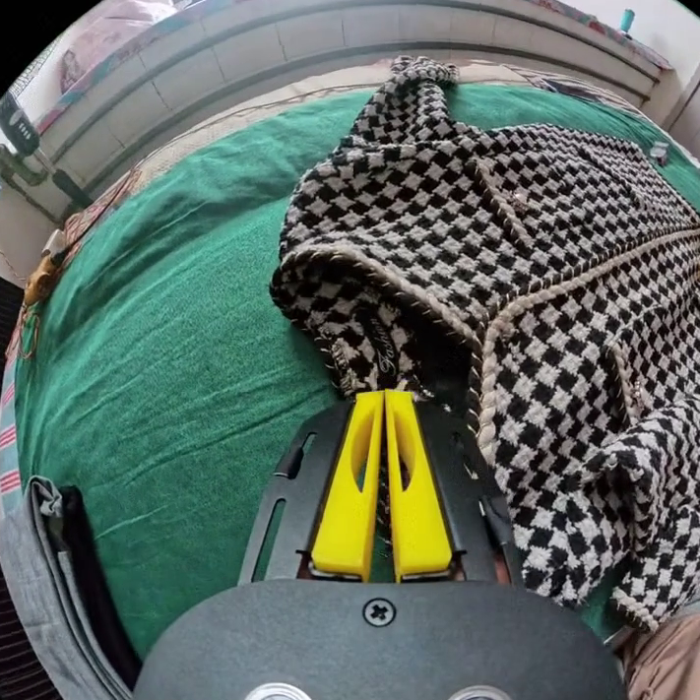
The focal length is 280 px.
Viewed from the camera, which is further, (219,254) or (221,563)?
(219,254)

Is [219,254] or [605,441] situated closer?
[605,441]

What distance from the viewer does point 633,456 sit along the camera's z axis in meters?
0.09

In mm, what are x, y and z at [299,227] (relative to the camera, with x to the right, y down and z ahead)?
(-39, -93, 204)

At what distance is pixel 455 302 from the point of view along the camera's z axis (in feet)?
0.56

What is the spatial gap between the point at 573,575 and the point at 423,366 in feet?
0.53

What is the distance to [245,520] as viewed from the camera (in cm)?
16.3

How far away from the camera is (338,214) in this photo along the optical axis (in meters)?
0.21

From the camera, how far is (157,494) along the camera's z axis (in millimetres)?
183

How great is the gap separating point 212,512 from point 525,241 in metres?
0.32

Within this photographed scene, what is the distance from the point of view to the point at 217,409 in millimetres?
194

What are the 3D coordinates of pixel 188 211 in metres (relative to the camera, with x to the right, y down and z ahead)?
(-0.188, -0.166, 0.281)

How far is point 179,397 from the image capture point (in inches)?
8.06

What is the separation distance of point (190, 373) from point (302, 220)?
0.15 metres

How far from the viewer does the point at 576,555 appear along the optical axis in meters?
0.09

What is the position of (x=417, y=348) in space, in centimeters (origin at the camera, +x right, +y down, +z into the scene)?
(4.2, -0.2, 17.0)

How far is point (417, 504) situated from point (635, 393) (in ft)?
0.62

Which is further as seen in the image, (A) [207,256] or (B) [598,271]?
(A) [207,256]

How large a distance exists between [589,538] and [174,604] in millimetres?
329

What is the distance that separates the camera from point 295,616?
0.04 meters

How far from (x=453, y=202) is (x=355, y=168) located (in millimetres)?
83
